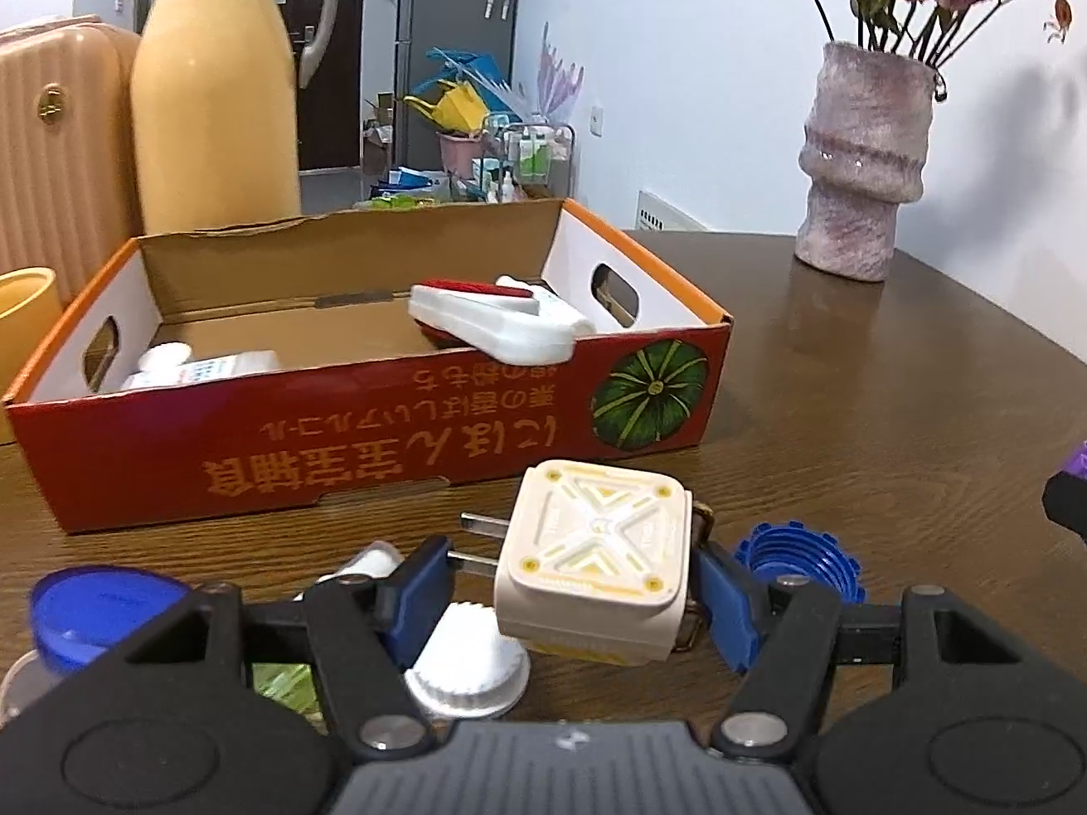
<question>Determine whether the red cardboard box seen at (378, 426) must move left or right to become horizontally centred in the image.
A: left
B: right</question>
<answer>B</answer>
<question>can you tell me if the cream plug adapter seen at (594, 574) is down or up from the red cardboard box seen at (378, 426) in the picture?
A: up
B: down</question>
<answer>B</answer>
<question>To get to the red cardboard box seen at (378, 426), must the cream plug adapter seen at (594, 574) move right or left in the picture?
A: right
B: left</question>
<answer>B</answer>
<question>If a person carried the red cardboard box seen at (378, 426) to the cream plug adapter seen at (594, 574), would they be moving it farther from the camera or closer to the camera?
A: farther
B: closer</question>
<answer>B</answer>
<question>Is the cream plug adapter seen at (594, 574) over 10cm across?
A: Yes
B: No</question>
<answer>B</answer>
